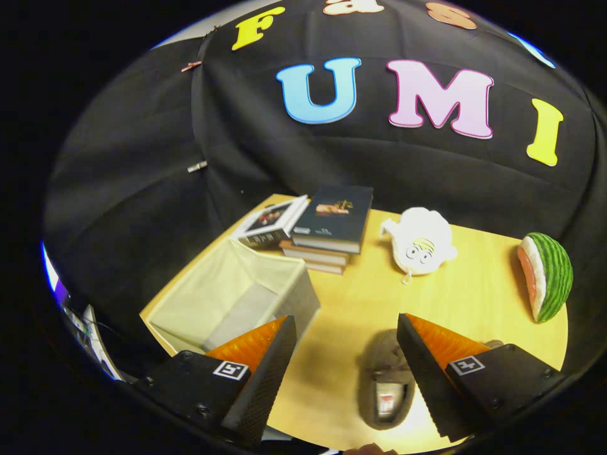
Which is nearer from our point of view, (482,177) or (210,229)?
(482,177)

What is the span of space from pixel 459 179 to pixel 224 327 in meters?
0.87

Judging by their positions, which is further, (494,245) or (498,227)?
(498,227)

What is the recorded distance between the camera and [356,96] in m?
0.55

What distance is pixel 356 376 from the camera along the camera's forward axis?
0.26 m

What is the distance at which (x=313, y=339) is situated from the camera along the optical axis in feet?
1.16

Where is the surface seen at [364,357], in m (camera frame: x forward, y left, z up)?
(0.294, -0.097, -0.271)

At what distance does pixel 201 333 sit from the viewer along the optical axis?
1.218 feet

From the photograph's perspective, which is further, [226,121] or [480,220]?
[226,121]

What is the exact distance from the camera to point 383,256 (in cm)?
51.6

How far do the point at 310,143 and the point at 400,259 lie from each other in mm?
598

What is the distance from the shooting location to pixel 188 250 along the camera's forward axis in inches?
40.07

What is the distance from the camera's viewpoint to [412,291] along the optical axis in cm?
39.8

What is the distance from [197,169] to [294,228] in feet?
2.78

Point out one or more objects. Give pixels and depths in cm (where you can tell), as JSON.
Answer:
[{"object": "watermelon slice", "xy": [547, 275]}, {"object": "white plush toy", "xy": [421, 243], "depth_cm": 40.0}, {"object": "wooden table", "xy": [475, 297], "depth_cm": 32.3}, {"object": "storage box", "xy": [234, 297], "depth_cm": 46.8}, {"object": "brown slipper-style shoe", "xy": [387, 387]}]

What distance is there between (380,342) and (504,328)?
0.29 m

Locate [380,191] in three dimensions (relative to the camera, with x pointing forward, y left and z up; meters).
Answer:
(0.738, -0.289, 0.162)

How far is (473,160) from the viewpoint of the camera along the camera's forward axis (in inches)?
19.00
